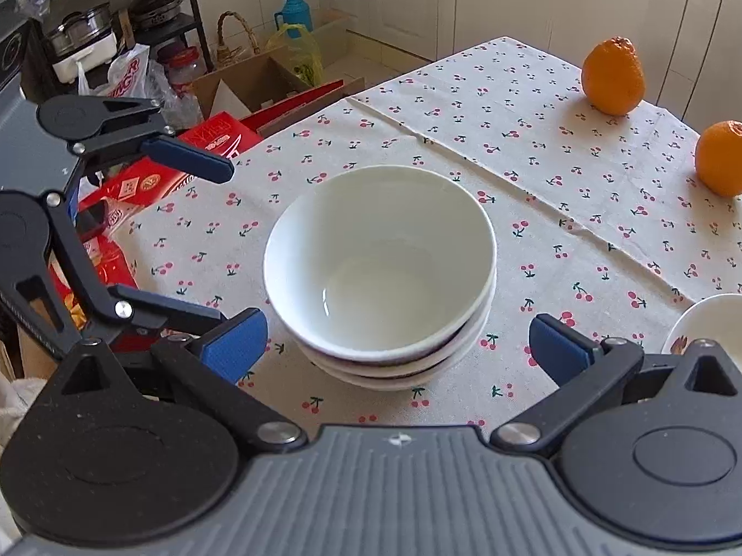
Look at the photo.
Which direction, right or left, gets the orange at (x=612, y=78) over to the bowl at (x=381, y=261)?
Left

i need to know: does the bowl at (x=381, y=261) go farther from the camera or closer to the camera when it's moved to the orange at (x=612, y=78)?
Farther

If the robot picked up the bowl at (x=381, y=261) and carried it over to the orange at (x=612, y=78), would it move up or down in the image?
Up

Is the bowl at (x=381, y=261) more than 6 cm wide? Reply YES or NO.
YES

